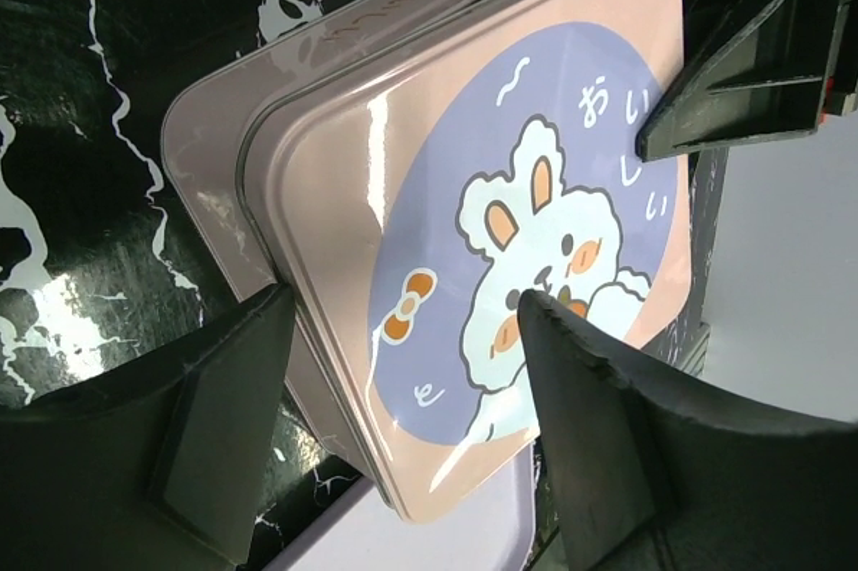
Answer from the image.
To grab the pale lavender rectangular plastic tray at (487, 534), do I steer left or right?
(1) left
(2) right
2
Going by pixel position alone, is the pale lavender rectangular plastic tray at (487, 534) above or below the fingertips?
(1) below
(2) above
1
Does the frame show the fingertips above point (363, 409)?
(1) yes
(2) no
1
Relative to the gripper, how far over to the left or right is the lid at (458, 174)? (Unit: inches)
Right 0.6 in.
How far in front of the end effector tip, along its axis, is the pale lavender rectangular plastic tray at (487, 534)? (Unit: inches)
0.5 in.
